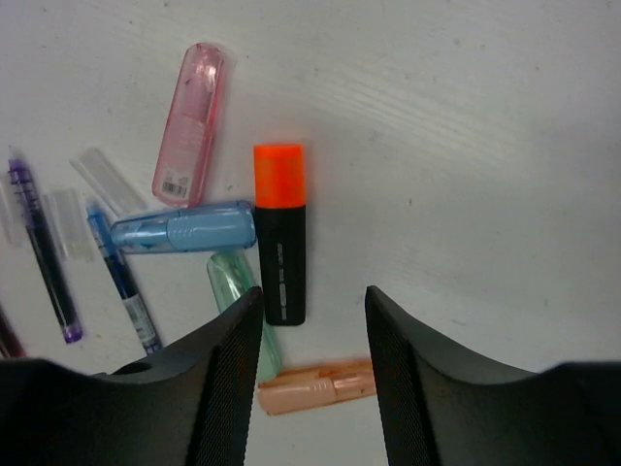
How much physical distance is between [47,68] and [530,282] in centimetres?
29.6

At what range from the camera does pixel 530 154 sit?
8.07 inches

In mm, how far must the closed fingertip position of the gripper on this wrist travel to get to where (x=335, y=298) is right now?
86

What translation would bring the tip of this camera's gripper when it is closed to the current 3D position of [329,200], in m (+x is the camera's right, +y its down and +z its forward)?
(0.008, -0.040, 0.066)

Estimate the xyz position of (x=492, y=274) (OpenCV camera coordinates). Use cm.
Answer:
(10.3, 2.1, 22.4)

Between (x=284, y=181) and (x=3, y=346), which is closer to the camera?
(x=284, y=181)

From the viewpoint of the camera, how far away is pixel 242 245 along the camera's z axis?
21.3 cm

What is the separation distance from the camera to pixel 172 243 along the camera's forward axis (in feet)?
0.699

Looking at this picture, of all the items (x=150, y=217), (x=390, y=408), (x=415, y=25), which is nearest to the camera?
(x=390, y=408)

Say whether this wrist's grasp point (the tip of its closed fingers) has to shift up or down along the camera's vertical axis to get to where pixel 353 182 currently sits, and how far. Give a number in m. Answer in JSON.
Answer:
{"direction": "up", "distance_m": 0.049}

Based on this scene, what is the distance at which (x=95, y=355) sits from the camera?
0.819ft

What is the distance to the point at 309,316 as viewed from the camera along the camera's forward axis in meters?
0.236

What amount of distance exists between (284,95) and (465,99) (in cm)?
9.5

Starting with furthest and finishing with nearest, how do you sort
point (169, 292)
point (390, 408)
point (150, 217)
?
point (169, 292), point (150, 217), point (390, 408)

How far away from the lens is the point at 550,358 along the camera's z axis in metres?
0.238

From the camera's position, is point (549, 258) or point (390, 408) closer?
point (390, 408)

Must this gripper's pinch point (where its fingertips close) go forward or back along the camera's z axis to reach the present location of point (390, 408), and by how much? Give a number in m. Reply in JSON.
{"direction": "back", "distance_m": 0.045}

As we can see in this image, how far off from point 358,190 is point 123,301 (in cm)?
15.5

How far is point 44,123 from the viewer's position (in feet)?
0.687

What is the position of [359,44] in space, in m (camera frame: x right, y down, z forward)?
(0.021, -0.099, 0.193)

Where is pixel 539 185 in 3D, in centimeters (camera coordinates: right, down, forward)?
(12.2, -2.9, 20.9)

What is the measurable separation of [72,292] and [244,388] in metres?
0.183

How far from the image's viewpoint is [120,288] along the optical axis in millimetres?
227

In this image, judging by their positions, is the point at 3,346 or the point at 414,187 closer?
the point at 414,187

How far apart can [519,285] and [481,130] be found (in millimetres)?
95

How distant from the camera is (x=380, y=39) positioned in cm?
19.2

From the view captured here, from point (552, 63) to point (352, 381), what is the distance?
207 mm
